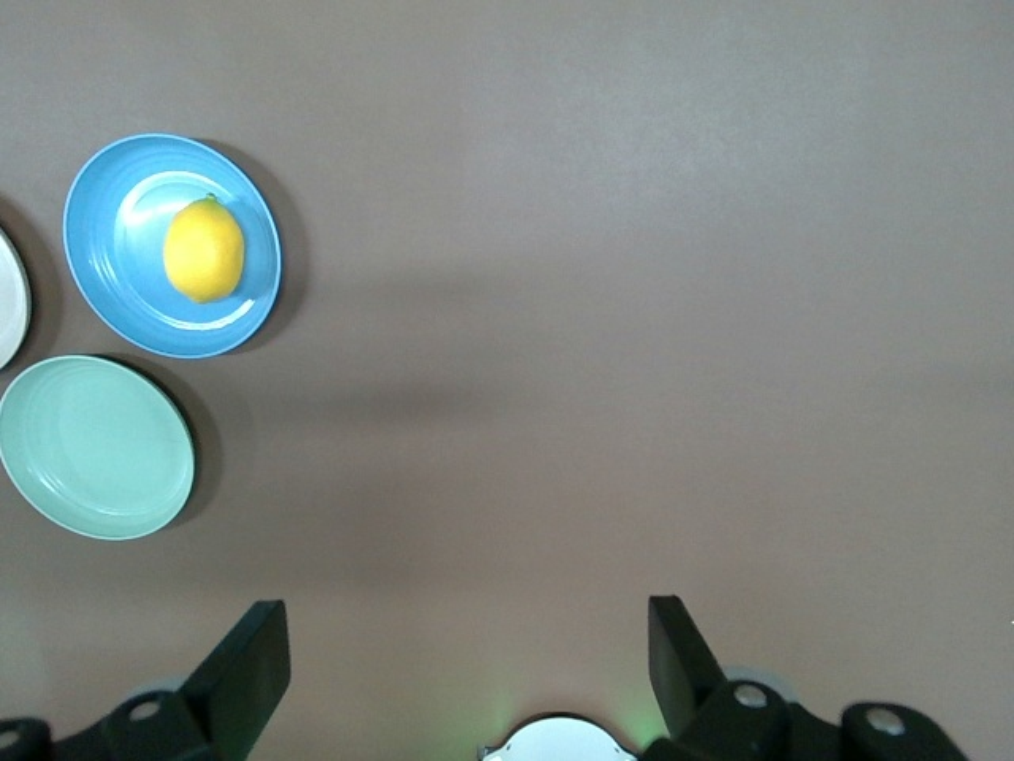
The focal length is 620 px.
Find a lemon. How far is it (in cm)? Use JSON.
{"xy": [205, 249], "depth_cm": 50.7}
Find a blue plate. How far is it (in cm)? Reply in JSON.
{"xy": [119, 300], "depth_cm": 57.1}
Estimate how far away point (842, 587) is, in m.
0.63
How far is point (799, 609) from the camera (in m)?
0.64
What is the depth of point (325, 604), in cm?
67.1
